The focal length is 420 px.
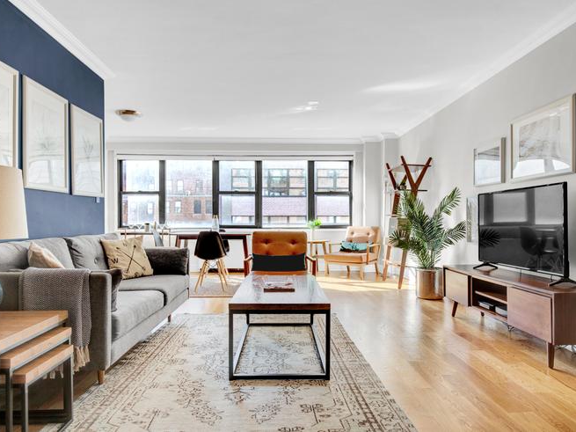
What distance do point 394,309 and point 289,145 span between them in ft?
13.8

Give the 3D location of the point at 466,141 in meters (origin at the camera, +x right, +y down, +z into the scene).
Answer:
(2.04, -0.85, 4.88)

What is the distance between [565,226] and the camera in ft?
9.54

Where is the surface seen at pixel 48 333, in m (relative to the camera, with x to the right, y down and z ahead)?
(-1.13, 0.55, 1.98)

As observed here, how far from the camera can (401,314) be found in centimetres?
434

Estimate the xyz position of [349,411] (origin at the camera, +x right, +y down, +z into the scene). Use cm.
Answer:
(31, 99, 215)

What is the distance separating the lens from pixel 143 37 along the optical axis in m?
3.49

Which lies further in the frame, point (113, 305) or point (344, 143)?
point (344, 143)

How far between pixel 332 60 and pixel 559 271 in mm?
2591

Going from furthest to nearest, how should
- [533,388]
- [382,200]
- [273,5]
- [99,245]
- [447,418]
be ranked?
[382,200] → [99,245] → [273,5] → [533,388] → [447,418]

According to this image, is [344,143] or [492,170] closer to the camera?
[492,170]

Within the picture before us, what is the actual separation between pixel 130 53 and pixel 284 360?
117 inches

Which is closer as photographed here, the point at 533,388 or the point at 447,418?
the point at 447,418

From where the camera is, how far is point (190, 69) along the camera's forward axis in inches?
168

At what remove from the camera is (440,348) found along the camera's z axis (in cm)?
321

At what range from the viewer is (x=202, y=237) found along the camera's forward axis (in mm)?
5556

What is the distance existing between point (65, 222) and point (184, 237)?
2594 millimetres

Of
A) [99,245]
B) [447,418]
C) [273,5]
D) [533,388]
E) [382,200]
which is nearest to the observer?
[447,418]

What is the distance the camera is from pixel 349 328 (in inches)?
149

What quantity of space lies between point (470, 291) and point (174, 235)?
192 inches

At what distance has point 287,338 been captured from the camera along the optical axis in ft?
11.3

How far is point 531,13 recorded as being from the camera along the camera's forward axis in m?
3.12

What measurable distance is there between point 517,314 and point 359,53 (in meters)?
2.53
